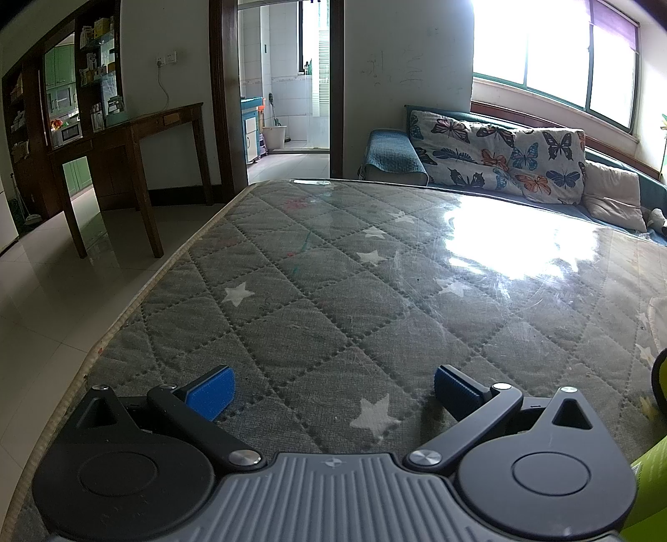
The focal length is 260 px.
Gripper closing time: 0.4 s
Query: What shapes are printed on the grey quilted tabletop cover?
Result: White stars
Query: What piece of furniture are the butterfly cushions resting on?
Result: The sofa
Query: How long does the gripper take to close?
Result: The gripper takes 0.4 s to close.
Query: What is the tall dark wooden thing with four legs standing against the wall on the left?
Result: It is a wooden table.
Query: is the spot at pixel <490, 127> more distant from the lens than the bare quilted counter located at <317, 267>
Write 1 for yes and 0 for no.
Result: 1
